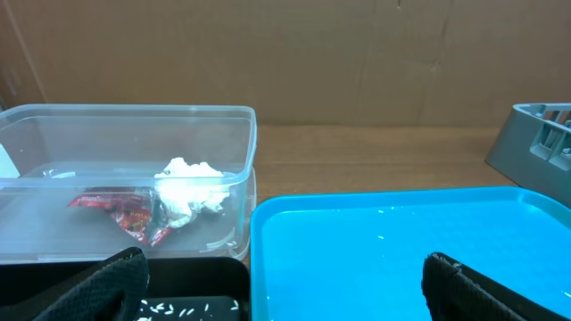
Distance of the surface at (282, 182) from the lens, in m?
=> Roughly 0.432 m from the viewpoint.
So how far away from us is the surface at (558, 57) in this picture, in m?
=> Looks like 0.588 m.
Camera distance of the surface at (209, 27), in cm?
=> Maybe 52.3 cm.
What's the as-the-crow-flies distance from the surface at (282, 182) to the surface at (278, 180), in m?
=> About 0.007 m, straight-line.
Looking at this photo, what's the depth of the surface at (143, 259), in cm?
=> I'd say 9.4 cm.
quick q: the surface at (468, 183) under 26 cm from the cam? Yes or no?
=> no
